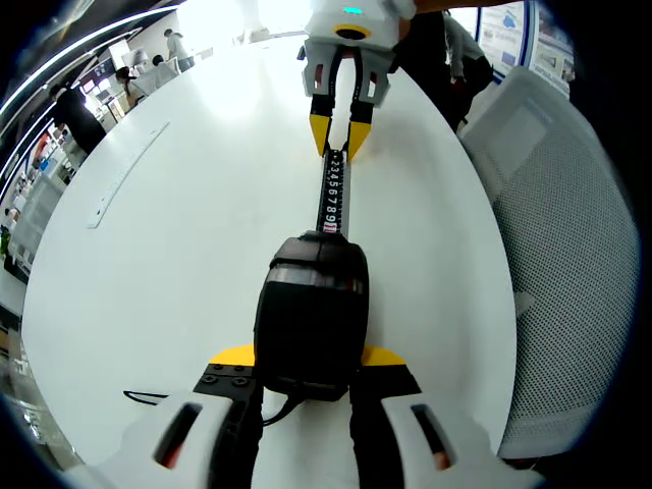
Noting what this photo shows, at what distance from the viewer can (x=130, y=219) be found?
0.700ft

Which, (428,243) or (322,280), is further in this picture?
(428,243)

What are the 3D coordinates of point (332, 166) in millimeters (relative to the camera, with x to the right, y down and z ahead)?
(18, -83, 210)

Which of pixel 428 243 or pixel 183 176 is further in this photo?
pixel 183 176

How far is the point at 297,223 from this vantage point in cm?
19.0

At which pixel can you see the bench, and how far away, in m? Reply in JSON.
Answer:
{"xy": [205, 225], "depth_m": 0.196}

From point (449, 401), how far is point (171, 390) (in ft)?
0.744

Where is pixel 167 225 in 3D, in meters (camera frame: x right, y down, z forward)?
(-0.166, -0.025, 0.201)

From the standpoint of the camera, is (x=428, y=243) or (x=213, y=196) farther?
(x=213, y=196)

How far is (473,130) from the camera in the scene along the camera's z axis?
0.227 metres

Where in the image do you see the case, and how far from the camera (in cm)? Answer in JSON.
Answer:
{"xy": [311, 307], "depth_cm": 7.3}

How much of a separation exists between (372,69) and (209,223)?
222 millimetres

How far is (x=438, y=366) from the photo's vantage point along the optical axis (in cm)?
12.6

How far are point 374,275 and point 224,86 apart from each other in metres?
0.601

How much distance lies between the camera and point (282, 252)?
0.084 m

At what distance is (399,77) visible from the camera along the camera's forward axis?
392mm

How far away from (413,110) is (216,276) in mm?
389

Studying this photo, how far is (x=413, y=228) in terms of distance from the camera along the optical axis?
181mm

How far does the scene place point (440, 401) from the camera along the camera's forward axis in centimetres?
11.1
